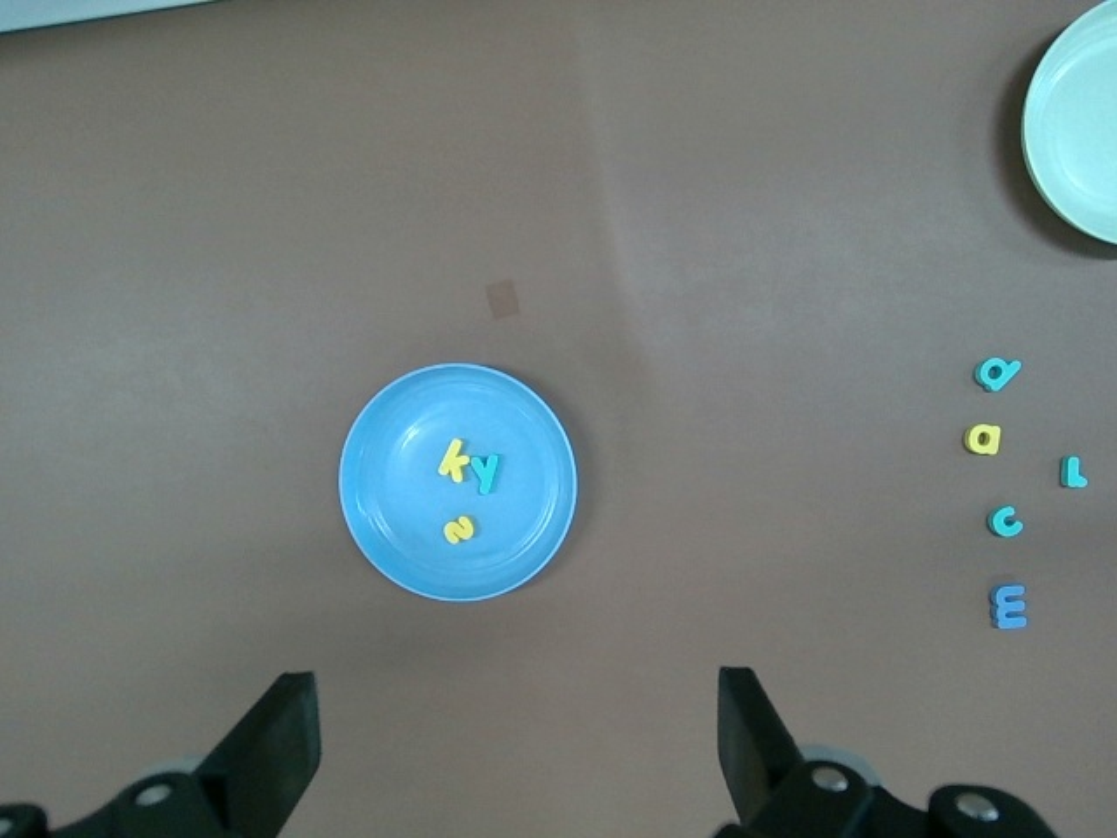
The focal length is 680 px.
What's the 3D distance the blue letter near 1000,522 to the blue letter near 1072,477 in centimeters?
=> 6.9 centimeters.
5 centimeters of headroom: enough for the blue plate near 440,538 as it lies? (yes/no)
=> Yes.
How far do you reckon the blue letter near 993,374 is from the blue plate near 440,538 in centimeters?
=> 48.6 centimeters.
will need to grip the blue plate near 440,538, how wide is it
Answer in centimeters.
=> 19.6 centimeters.
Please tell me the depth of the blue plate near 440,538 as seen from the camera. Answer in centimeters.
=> 57.9 centimeters.
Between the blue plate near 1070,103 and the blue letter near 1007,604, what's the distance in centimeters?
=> 41.1 centimeters.
